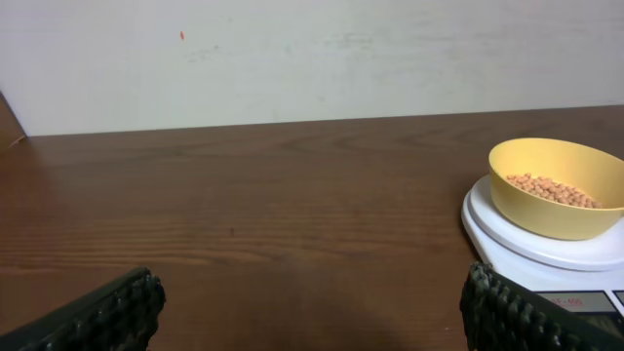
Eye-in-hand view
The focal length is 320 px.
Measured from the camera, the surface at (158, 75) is 0.553 meters away.
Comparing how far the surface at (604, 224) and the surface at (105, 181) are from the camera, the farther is the surface at (105, 181).
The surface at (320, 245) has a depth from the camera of 0.328 meters.
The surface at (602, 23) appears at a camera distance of 0.539 meters.
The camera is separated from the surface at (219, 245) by 0.331 meters.
